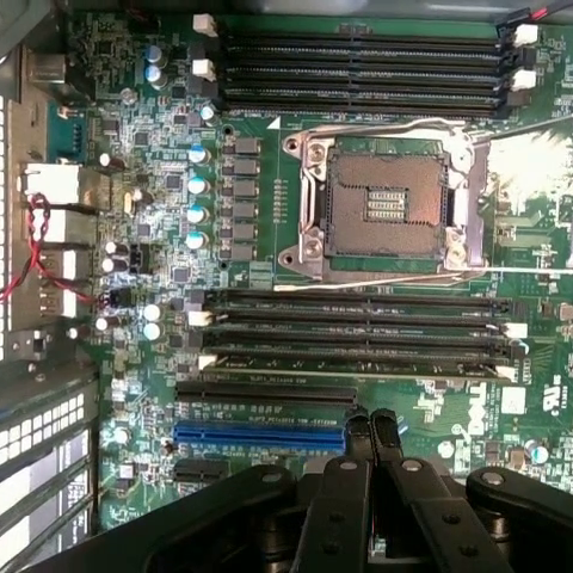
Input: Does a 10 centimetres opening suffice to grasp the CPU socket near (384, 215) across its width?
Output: yes
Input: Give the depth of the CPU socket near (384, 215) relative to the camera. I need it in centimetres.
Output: 22.8 centimetres or so.
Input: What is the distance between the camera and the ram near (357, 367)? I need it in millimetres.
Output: The camera is 231 millimetres from the ram near (357, 367).
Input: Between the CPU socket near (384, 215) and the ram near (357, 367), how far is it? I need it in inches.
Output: Just about 3.0 inches.
